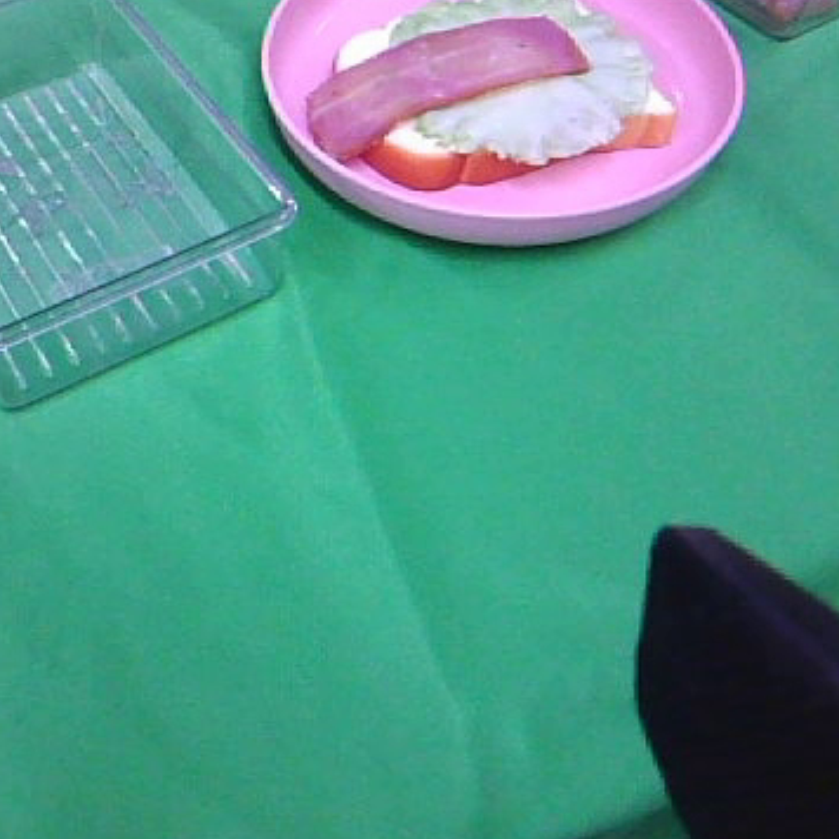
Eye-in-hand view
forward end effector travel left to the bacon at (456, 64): 41.2 cm.
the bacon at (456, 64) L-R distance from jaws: Right: 8.7 cm.
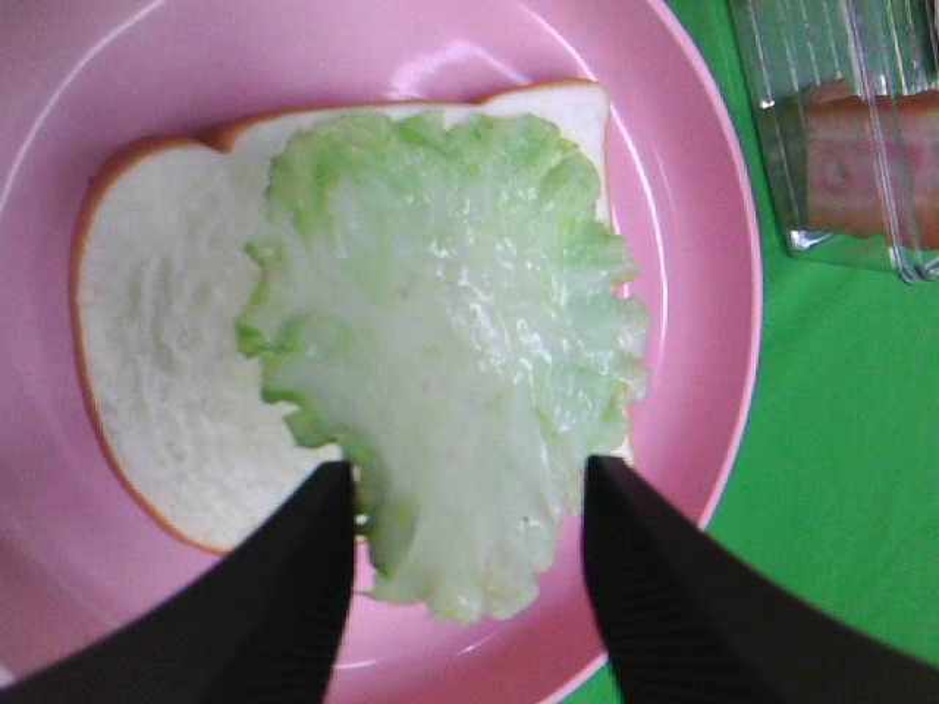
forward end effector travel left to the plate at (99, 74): 5.6 cm.
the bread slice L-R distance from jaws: Left: 6.0 cm.
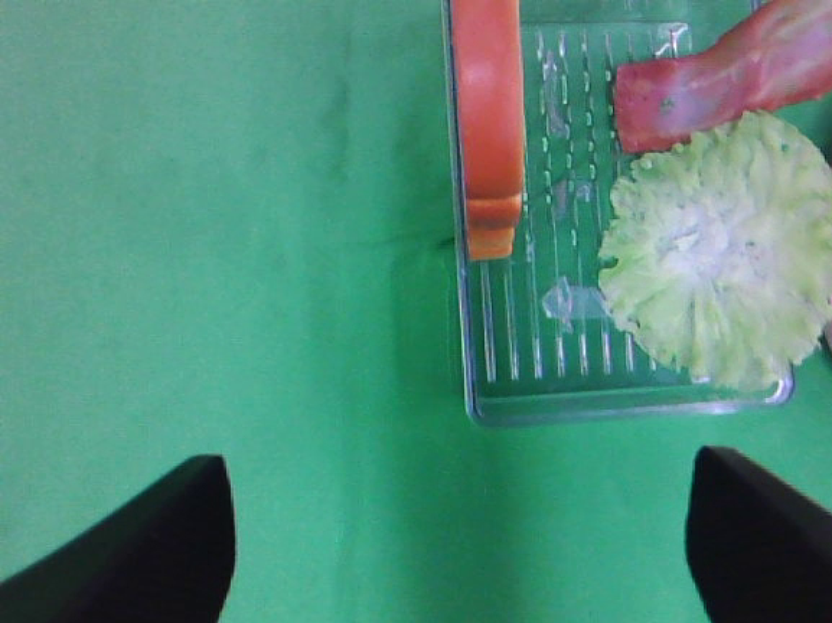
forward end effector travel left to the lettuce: 20.4 cm.
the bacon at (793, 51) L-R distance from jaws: Right: 13.5 cm.
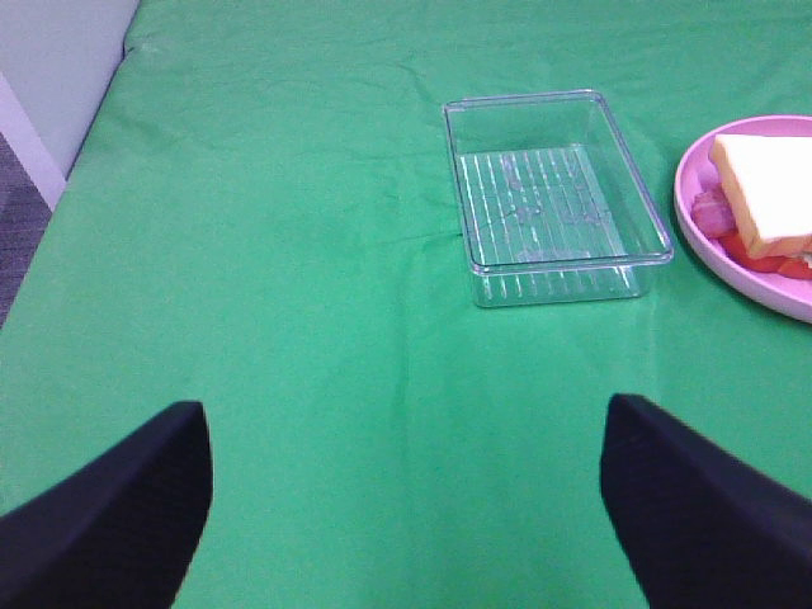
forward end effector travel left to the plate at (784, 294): 27.5 cm.
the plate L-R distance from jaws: Right: 25.2 cm.
